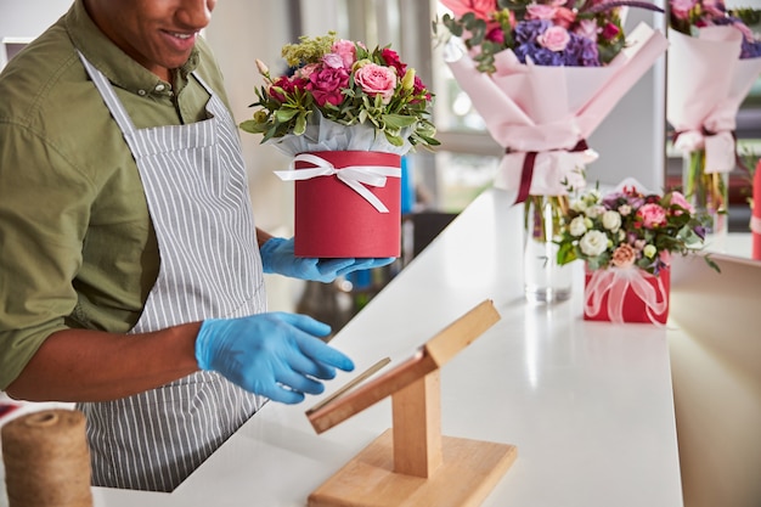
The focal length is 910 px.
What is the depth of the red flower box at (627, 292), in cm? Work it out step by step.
Endpoints: (584, 295), (669, 295)
Physical size ≈ 18.5 cm
Apparent size = 669 − 584 = 85 px
Depth = focal length × physical size ÷ apparent size = 910 × 18.5 ÷ 85 = 198.1 cm
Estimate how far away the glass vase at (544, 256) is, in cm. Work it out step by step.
Endpoints: (548, 196), (548, 303)
Physical size ≈ 25.8 cm
Apparent size = 303 − 196 = 107 px
Depth = focal length × physical size ÷ apparent size = 910 × 25.8 ÷ 107 = 219.4 cm
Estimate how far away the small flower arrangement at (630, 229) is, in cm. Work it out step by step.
Endpoints: (560, 223), (705, 233)
Physical size ≈ 31.0 cm
Apparent size = √((705 − 560)² + (233 − 223)²) = 145 px
Depth = focal length × physical size ÷ apparent size = 910 × 31.0 ÷ 145 = 194.6 cm
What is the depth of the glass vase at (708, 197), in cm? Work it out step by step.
Endpoints: (693, 151), (724, 235)
Physical size ≈ 24.7 cm
Apparent size = √((724 − 693)² + (235 − 151)²) = 90 px
Depth = focal length × physical size ÷ apparent size = 910 × 24.7 ÷ 90 = 249.7 cm
